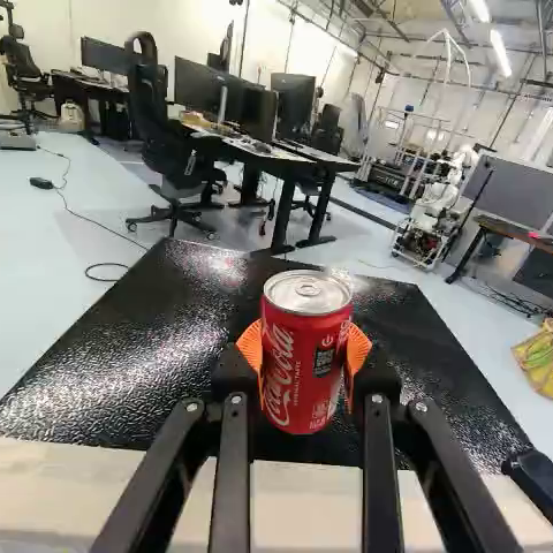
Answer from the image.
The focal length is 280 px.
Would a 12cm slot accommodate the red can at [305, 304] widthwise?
yes

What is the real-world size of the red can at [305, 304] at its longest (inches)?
The longest side of the red can at [305, 304] is approximately 4in.

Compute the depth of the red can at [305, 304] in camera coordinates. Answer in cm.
The depth of the red can at [305, 304] is 15cm.

